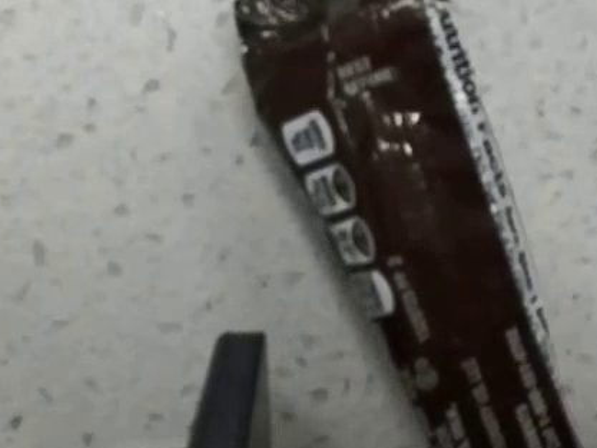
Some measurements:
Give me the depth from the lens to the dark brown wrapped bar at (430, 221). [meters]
Depth: 0.160m.
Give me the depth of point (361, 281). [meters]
Depth: 0.163m.
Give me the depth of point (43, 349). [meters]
Depth: 0.195m.
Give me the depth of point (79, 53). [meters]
Depth: 0.182m.
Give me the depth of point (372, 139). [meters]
Depth: 0.159m.
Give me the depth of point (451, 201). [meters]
Depth: 0.160m.
